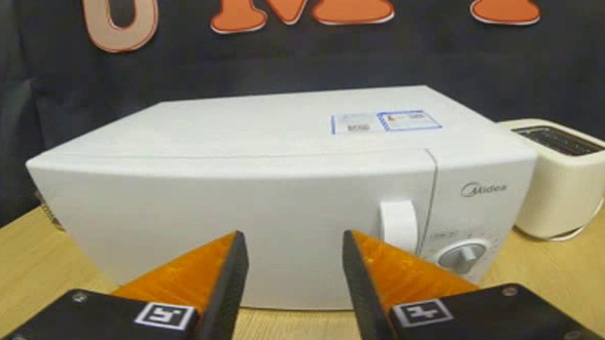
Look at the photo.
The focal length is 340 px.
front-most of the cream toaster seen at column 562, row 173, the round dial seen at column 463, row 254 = round dial
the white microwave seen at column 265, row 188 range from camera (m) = 0.213
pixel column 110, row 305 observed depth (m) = 0.079
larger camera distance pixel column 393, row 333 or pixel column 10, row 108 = pixel column 10, row 108
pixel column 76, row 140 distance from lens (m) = 0.305
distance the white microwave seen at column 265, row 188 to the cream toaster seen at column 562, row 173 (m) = 0.333
